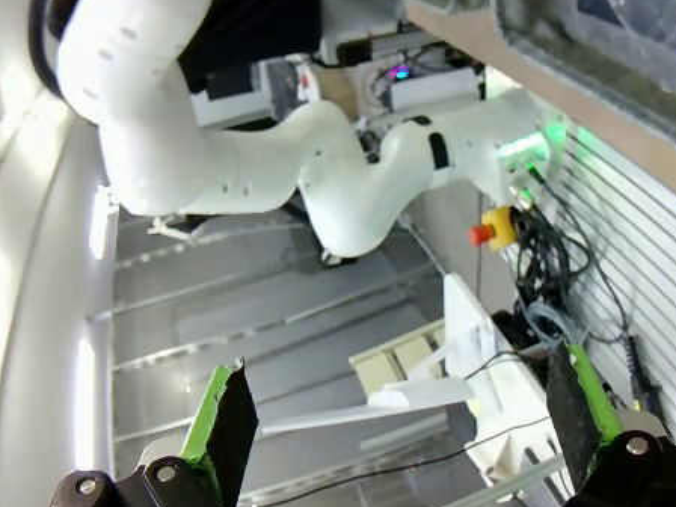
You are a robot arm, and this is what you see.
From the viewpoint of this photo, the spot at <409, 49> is two hundred forty-two centimetres away.
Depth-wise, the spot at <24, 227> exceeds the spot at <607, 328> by two hundred one centimetres.
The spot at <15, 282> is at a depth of two hundred fifty-three centimetres.
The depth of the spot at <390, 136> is eighty-two centimetres.
